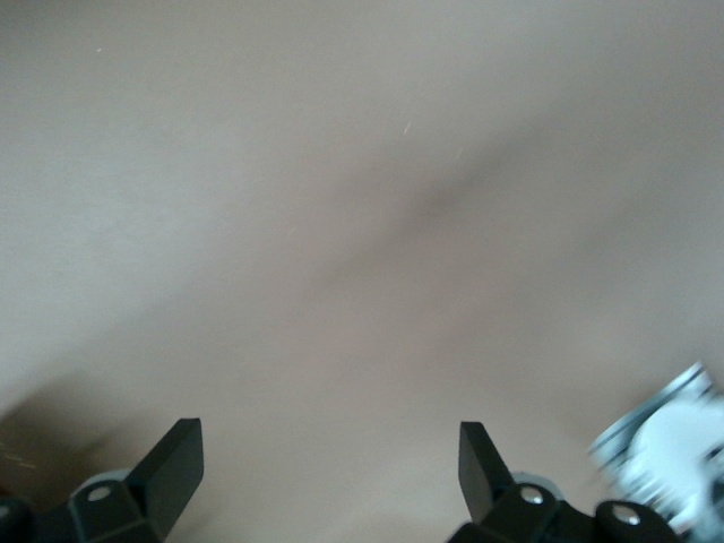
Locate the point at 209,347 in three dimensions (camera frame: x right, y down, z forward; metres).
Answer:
(-0.185, 0.089, 0.520)

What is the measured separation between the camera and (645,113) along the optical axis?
53.5 centimetres

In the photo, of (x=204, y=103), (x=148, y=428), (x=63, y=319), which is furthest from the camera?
(x=148, y=428)

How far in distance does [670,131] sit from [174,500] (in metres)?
0.655

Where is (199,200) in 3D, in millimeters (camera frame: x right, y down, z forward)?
(-181, -79, 478)

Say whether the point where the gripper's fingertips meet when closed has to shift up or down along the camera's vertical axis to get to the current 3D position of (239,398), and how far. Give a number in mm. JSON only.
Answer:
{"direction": "down", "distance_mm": 96}

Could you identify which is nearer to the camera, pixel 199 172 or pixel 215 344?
pixel 199 172

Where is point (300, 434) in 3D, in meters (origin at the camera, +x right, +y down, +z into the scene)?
(-0.084, 0.210, 0.568)

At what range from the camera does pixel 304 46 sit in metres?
0.458

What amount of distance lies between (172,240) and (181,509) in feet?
1.315

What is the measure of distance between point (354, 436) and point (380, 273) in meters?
0.225

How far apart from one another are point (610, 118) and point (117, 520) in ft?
2.003

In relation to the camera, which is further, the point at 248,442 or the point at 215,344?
the point at 248,442

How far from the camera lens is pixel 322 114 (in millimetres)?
477

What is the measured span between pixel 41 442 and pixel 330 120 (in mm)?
506

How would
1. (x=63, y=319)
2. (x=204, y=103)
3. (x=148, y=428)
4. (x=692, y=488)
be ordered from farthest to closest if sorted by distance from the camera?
(x=692, y=488), (x=148, y=428), (x=63, y=319), (x=204, y=103)

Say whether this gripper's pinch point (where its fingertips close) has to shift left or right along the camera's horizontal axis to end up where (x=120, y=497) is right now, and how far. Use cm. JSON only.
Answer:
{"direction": "left", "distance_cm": 4.9}

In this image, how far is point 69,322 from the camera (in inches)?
19.18

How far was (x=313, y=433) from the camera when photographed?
57.1 cm

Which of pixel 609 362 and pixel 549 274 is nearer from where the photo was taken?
pixel 549 274

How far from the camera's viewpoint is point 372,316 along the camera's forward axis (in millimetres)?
544

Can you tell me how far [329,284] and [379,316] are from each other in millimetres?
75

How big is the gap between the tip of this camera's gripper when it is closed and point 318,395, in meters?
0.409

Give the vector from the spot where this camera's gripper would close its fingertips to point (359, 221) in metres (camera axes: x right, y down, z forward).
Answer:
(0.004, -0.121, 0.348)

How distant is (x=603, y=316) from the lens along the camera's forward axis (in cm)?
59.7

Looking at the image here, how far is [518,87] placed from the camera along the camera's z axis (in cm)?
50.3

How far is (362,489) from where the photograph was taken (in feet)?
1.983
